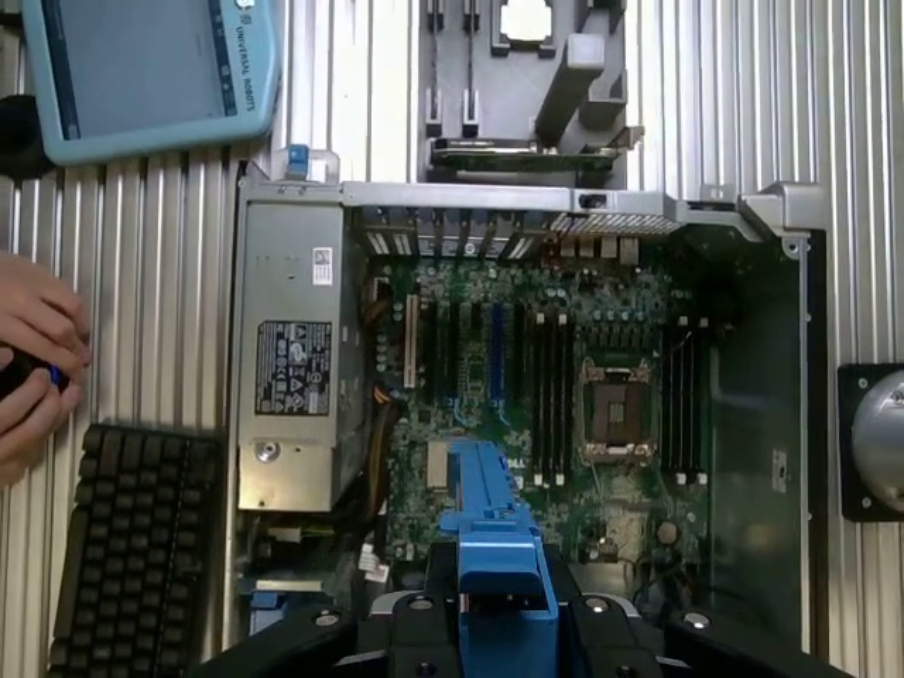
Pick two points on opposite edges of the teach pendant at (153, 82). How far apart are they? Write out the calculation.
True span ~ 22.7 cm
Edges: (34, 82), (276, 82)
Apparent span = 276 - 34 = 242 px
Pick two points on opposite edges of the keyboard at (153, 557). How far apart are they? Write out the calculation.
True span ~ 12.5 cm
Edges: (66, 545), (208, 566)
Apparent span = sqrt((208 - 66)**2 + (566 - 545)**2) = 144 px
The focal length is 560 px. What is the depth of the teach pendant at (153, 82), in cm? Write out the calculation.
Distance = focal length * true span / apparent span = 560 * 22.7 / 242 = 52.5 cm
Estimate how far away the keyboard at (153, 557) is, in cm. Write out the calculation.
Distance = focal length * true span / apparent span = 560 * 12.5 / 144 = 48.6 cm
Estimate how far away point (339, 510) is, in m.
0.444
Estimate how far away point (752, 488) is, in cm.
46.1
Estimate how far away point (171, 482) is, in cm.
50.5
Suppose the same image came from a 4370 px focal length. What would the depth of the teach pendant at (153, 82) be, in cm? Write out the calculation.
Distance = focal length * true span / apparent span = 4370 * 22.7 / 242 = 409.9 cm
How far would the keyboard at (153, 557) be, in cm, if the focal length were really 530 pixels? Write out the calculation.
Distance = focal length * true span / apparent span = 530 * 12.5 / 144 = 46.0 cm
